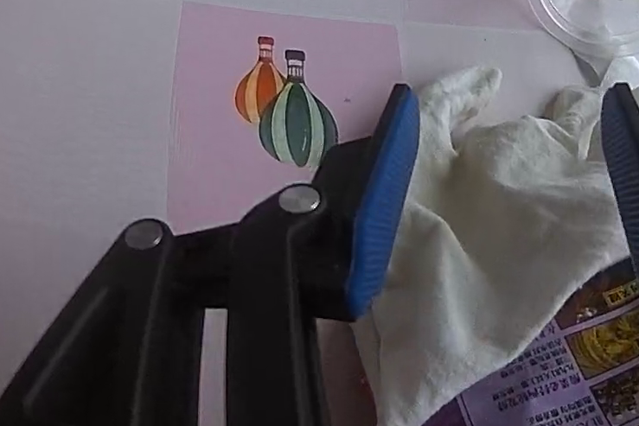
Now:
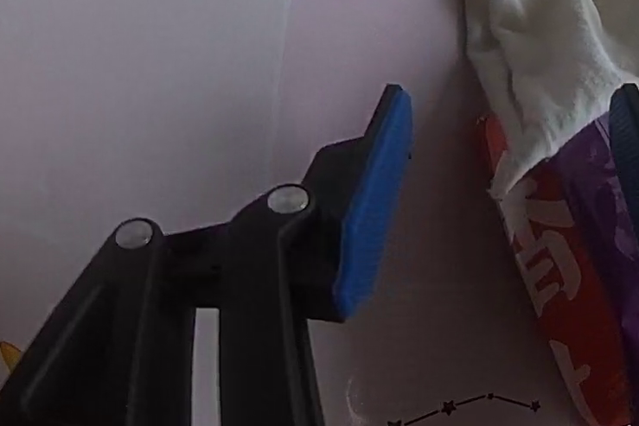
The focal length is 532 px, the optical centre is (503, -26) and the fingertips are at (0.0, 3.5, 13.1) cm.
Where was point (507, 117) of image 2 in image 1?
[375, 389]
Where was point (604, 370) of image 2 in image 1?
out of view
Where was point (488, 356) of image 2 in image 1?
out of view
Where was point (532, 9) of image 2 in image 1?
[399, 261]
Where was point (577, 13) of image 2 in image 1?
[435, 273]
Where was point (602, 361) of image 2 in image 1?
out of view
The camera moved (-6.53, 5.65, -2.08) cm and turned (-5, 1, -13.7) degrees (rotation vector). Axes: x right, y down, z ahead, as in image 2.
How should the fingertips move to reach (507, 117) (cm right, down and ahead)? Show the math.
Match in image 1: (375, 389)
Lens distortion: too large to triangulate
Depth ≈ 14.4 cm
Right of the camera = (x − centre x) × depth ÷ focal length = (507 − 503) × 14.4 ÷ 532 = 0.1 cm
Down from the camera = (y − centre y) × depth ÷ focal length = (117 − (-26)) × 14.4 ÷ 532 = 3.9 cm
From the fingertips = (right, down, depth) − fingertips = (0.1, 3.9, 14.4) − (0.0, 3.5, 13.1) = (0.1, 0.4, 1.3) cm
Is that point where the fingertips would close? maybe
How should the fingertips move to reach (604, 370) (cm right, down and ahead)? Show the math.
Match in image 1: out of view, so can't triangulate
Depth ≈ 12.0 cm
Right of the camera ≈ 2.9 cm
Down from the camera ≈ 11.4 cm
From the fingertips = (right, down, depth) − fingertips = (2.9, 11.4, 12.0) − (0.0, 3.5, 13.1) = (2.9, 7.9, -1.1) cm
Is that point where the fingertips would close? no
